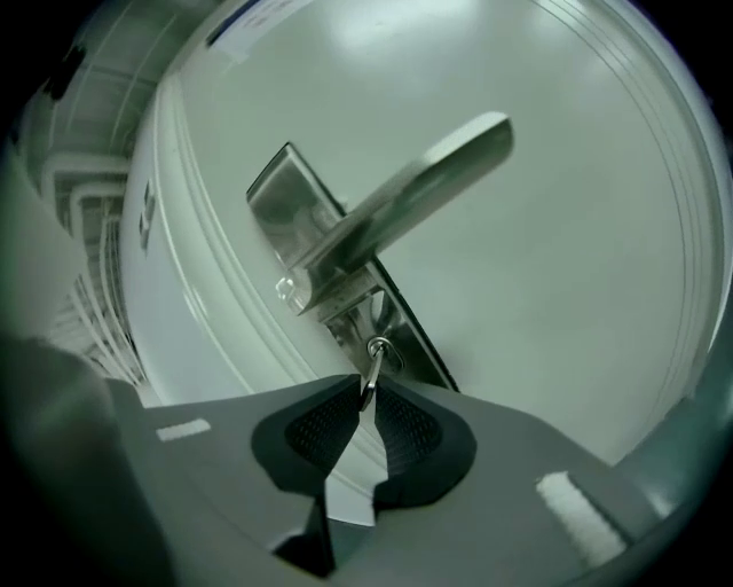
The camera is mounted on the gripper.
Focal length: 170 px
What is the distance between the camera and the spot at column 482, row 241?
105mm
What is the distance between the camera and the spot at column 237, row 351?
176mm
What distance separates the spot at column 298, row 212 from the camera?
124mm
